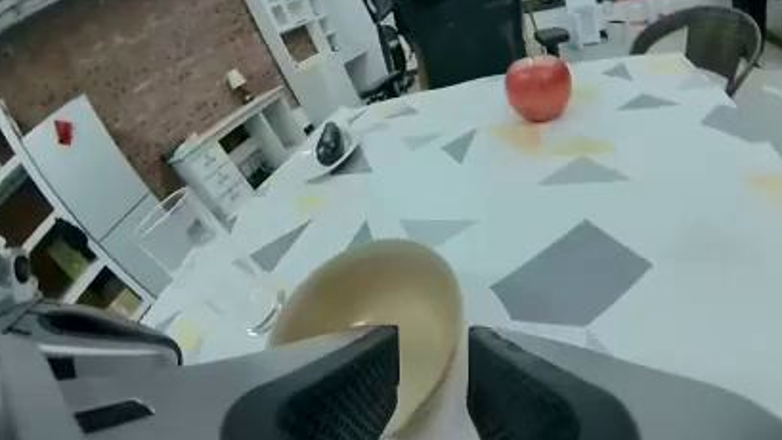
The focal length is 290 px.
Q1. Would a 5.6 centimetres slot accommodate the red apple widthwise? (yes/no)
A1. no

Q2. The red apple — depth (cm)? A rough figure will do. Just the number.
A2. 30

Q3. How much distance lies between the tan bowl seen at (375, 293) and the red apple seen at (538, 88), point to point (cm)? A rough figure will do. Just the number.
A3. 26

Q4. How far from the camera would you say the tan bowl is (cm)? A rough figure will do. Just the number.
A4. 18

